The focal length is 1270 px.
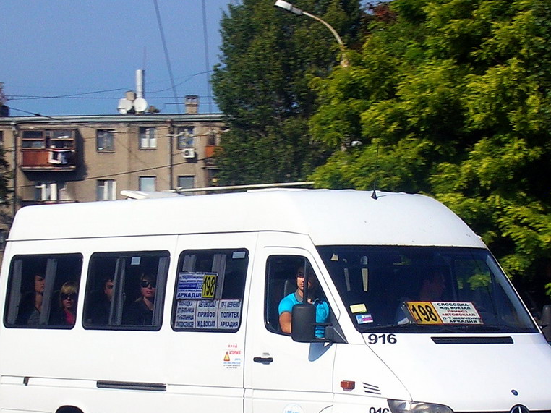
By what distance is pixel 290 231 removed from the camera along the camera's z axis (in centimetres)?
1026

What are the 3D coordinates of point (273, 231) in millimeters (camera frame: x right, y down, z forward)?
(-15, 202, 10421)

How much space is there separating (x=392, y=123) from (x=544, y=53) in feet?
13.5

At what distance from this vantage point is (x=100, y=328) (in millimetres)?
11990

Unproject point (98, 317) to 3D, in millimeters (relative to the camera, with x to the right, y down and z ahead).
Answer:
(-1681, 1052, 12080)

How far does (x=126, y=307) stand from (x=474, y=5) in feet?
44.3

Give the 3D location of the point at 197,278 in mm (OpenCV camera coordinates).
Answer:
(-678, 624, 11085)

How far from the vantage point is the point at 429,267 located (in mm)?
10137

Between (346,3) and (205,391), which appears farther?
(346,3)

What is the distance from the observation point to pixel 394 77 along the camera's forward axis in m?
25.3

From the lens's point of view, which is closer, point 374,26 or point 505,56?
point 505,56

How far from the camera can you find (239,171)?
47638 mm

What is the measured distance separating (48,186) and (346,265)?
6263cm

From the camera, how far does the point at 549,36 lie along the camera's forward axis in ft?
68.5

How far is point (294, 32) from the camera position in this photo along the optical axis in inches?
1922

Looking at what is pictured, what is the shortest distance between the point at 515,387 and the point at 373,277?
1483mm

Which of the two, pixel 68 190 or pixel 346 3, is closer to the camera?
pixel 346 3

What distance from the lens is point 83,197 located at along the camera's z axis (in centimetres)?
7132

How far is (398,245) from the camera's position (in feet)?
33.6

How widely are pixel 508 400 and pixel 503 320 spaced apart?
1.09 meters

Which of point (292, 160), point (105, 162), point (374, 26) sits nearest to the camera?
point (374, 26)

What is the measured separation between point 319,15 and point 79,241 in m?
39.6

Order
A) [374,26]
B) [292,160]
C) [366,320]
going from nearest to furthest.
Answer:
[366,320], [374,26], [292,160]
